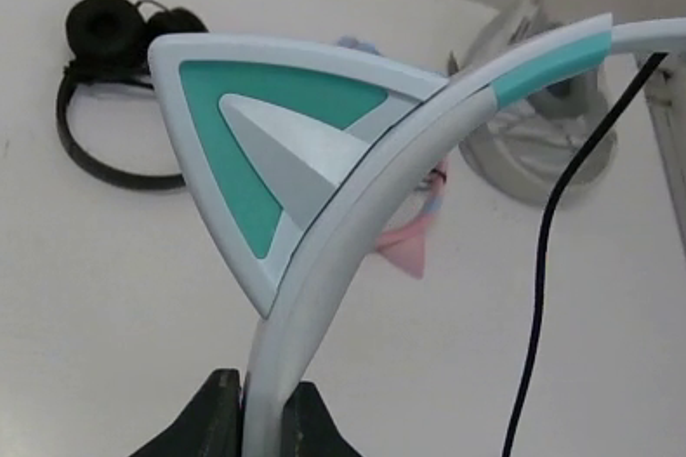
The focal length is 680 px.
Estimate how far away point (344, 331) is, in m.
0.63
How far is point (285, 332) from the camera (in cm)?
12.6
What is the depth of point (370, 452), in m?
0.60
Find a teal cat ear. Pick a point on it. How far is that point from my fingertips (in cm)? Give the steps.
Where the fingertips would meet: at (263, 390), depth ≈ 14.9 cm
Teal cat ear: at (270, 120), depth ≈ 12.1 cm
Forward = object depth - fingertip depth = 12.1 - 14.9 = -2.8 cm
Right of the fingertips ≈ 0.2 cm
Down from the fingertips ≈ -5.1 cm
Total distance = √(forward² + right² + down²) = √((-2.8)² + 0.2² + (-5.1)²) = 5.8 cm
